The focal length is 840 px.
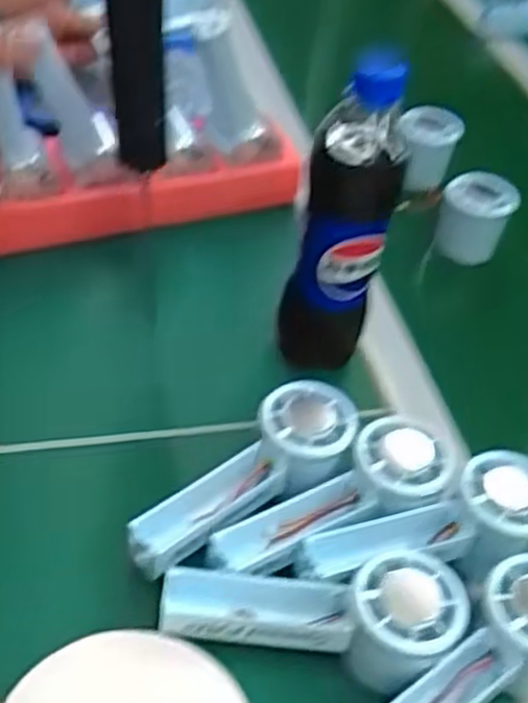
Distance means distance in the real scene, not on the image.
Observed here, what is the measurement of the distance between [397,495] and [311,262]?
0.553ft

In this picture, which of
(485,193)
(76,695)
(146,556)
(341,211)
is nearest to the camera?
(76,695)

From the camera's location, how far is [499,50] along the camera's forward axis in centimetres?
118.1

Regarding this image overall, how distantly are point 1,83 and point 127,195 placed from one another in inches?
6.30

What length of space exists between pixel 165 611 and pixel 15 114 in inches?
19.18

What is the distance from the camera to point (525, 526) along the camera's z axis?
1.535 ft

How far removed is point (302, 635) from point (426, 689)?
69 mm

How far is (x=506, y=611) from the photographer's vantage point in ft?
1.409

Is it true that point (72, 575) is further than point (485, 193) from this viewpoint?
No

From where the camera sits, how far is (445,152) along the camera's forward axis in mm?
816

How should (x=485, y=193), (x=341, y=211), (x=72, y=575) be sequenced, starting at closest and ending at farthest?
(x=341, y=211), (x=72, y=575), (x=485, y=193)

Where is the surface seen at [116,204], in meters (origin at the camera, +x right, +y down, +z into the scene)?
(-0.120, -0.119, 0.682)

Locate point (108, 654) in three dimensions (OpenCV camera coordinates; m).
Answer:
(-0.078, 0.152, 0.419)

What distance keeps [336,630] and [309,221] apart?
26.7 centimetres

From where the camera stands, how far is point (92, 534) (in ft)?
2.058

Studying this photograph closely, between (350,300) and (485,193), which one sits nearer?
(350,300)

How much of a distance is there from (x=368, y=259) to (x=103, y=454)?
0.219 m

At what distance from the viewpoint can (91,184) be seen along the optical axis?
27.04 inches

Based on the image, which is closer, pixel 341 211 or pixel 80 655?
pixel 80 655

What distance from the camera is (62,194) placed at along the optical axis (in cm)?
66.1

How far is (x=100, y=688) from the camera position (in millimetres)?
409

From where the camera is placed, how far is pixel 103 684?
0.410m

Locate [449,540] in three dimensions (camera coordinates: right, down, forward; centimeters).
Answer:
(10.5, 10.8, 47.7)
